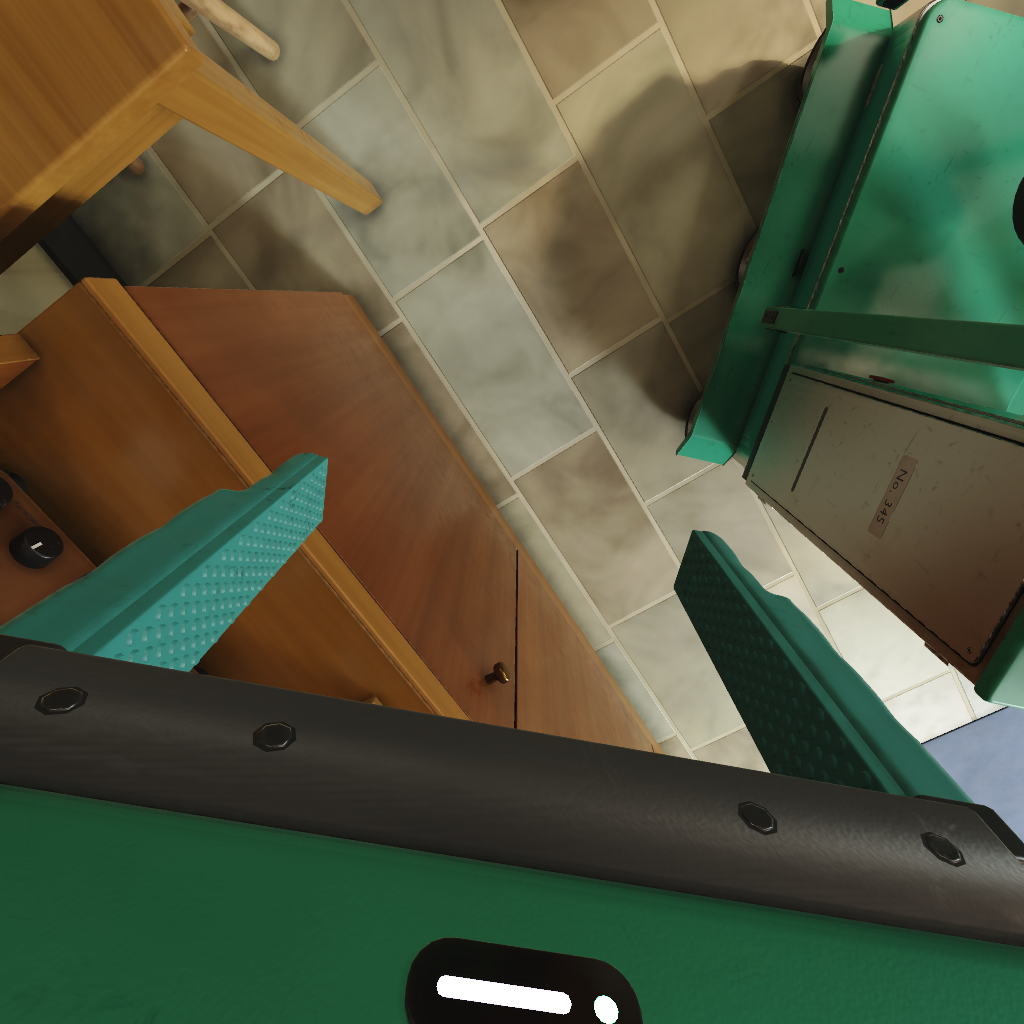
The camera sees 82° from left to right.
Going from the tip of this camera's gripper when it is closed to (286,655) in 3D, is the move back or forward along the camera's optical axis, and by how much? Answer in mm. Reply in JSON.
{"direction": "forward", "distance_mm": 298}

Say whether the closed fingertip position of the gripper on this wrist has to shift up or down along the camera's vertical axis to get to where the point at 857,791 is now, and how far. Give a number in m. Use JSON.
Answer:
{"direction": "down", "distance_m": 0.033}

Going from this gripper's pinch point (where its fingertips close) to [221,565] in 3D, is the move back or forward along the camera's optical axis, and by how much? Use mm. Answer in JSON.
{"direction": "back", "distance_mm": 78}

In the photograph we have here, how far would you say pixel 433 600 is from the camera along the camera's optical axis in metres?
0.649

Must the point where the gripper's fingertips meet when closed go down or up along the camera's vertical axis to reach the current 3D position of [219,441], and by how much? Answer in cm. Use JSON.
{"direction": "up", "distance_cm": 5.8}

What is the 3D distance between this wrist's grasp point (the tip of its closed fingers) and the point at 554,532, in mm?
1037

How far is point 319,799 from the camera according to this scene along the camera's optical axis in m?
0.061

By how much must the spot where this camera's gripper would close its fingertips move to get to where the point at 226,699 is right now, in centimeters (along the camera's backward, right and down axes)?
(13.7, -3.3, 1.8)

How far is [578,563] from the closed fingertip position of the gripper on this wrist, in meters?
1.072

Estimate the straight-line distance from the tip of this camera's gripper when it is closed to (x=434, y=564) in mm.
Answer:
512

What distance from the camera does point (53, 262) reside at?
955 mm

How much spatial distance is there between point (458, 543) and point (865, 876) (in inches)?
30.52

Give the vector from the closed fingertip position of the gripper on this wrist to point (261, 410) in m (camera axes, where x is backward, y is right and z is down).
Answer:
(-0.322, -0.225, -0.096)

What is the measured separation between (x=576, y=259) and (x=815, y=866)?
111.1 cm

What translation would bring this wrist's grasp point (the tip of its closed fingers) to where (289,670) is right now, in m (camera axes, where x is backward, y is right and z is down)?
(-0.304, -0.193, 0.134)

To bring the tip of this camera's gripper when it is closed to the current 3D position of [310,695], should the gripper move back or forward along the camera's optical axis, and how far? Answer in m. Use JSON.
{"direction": "back", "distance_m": 0.133}

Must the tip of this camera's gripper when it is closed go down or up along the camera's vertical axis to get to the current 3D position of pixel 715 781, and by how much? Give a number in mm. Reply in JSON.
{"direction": "down", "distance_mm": 30}

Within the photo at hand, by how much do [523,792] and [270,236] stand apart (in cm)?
119.7

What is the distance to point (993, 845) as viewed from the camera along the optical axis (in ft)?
0.246

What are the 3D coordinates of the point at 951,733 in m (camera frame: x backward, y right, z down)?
(-1.402, 1.053, 0.531)
